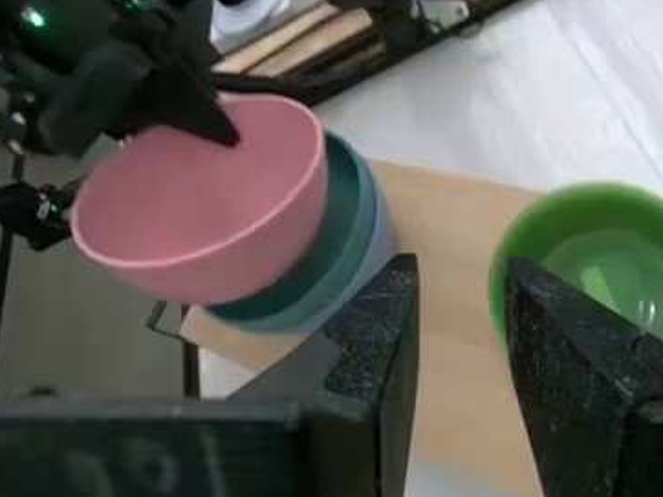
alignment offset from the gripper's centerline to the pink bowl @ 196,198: Left: 15.6 cm, then down: 9.9 cm
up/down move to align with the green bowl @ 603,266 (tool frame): Down: 12.2 cm
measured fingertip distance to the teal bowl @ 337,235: 28.3 cm
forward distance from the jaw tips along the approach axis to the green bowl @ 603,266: 22.5 cm
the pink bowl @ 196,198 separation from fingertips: 33.3 cm
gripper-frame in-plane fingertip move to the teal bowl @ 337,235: Left: 5.7 cm, then down: 11.4 cm
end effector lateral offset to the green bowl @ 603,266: Right: 10.8 cm
